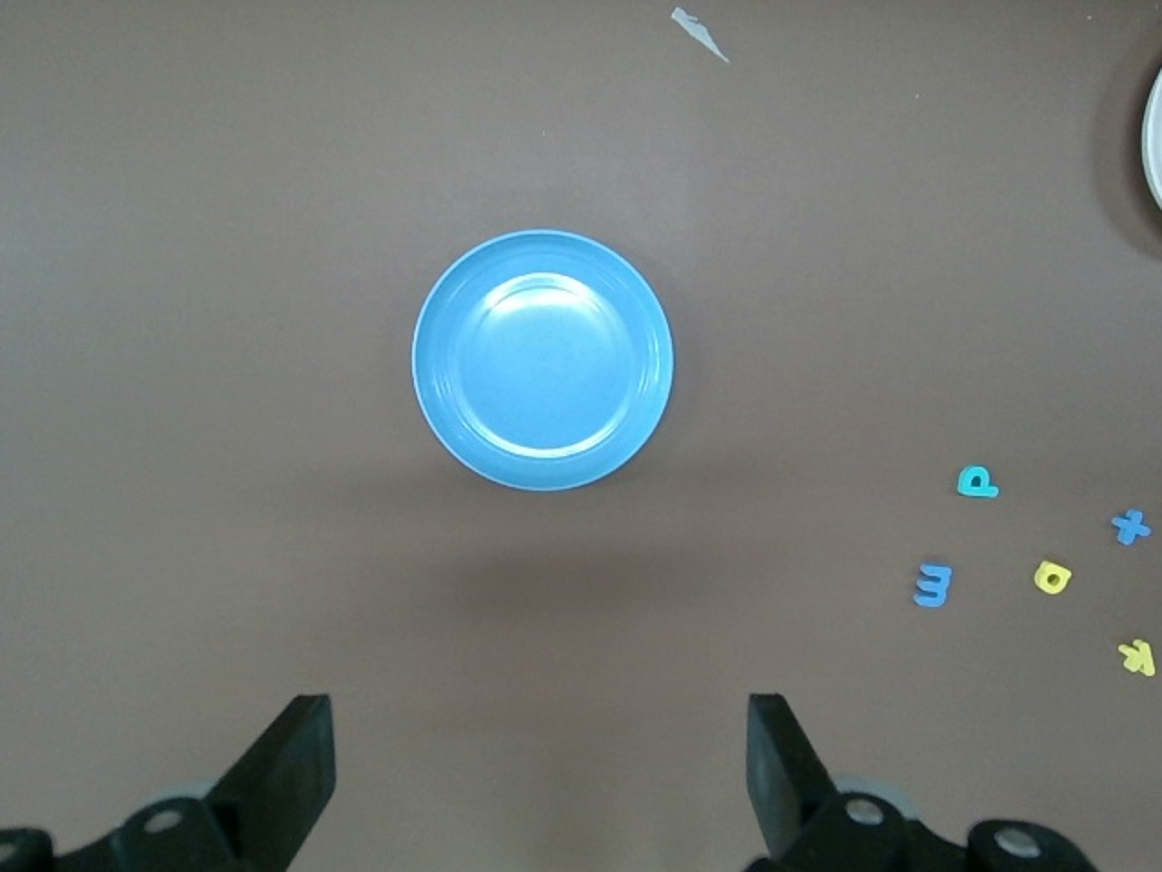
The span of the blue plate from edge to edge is 19.6 cm.
